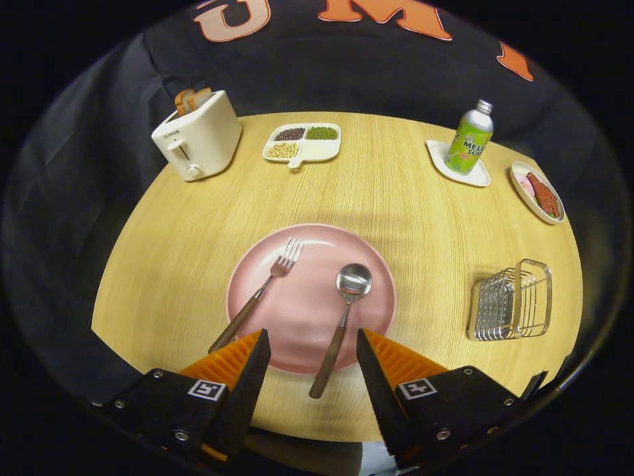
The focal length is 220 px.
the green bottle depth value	27.1 cm
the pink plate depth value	28.9 cm
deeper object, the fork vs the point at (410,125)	the point at (410,125)
